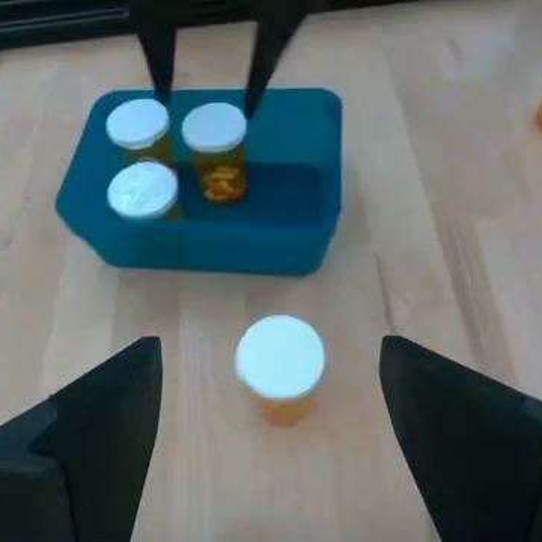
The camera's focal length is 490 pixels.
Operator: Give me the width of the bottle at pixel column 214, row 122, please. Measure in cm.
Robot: 3.6 centimetres
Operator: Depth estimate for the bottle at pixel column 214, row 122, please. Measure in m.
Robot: 0.338 metres
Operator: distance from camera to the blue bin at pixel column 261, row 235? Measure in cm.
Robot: 29.6 centimetres
